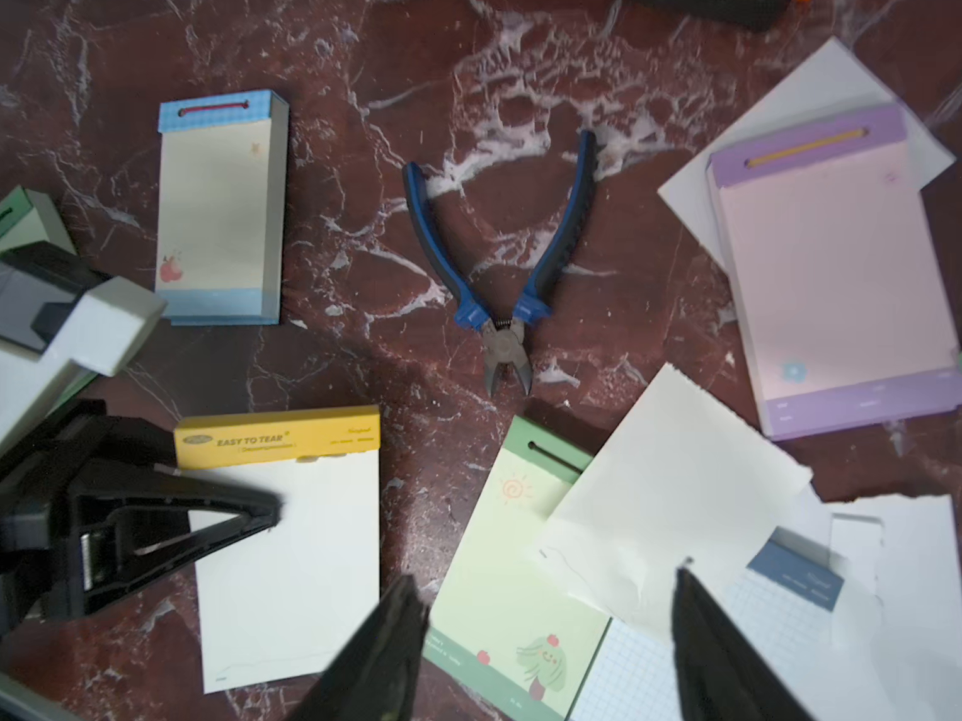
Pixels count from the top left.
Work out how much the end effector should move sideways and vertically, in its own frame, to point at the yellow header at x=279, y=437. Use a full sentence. The alignment correction needed for the yellow header at x=279, y=437 in the tool frame is 13.8 cm left and 4.7 cm down.
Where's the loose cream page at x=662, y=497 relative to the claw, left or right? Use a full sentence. Relative to my fingers, the loose cream page at x=662, y=497 is on my right.
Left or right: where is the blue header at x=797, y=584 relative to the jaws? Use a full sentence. Horizontally, the blue header at x=797, y=584 is offset from the gripper to the right.
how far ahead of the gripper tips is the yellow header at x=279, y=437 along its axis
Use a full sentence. To be level with the yellow header at x=279, y=437, the gripper must still advance 11.4 cm.
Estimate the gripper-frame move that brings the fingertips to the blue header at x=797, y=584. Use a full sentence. The hand-frame displacement from the fingertips to the blue header at x=797, y=584 is 12.6 cm right, 10.3 cm down and 8.0 cm forward.
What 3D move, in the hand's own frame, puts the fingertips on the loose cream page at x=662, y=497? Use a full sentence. Using the gripper's own axes, the move from the fingertips to the loose cream page at x=662, y=497 is 6.0 cm right, 7.4 cm down and 10.4 cm forward.
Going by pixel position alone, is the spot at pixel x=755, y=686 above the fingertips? No.
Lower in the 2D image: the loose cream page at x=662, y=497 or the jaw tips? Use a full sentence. The jaw tips are lower in the 2D image.
